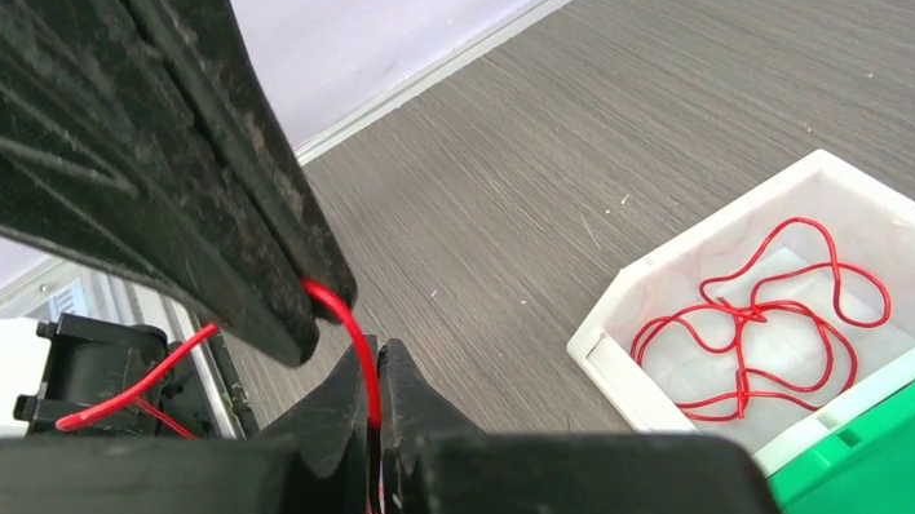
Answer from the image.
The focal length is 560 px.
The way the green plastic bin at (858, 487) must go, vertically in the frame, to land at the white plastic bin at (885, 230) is up.
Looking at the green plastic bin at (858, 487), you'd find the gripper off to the left in this shot.
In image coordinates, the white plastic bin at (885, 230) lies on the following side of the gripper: right.
